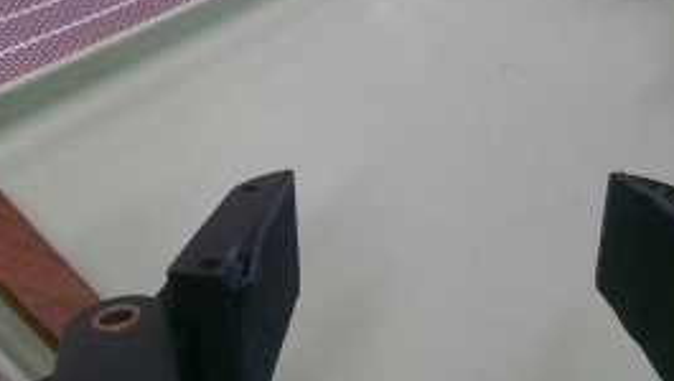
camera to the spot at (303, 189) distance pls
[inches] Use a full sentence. The depth of the spot at (303, 189) is 7.3 in.
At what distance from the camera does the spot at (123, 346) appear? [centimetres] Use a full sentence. From where the picture was taken, the spot at (123, 346) is about 6.6 cm away.
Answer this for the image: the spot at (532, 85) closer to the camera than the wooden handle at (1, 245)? no
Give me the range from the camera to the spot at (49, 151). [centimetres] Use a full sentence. The spot at (49, 151) lies at roughly 17.1 cm from the camera.
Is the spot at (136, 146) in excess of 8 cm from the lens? yes
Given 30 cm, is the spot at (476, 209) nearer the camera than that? yes
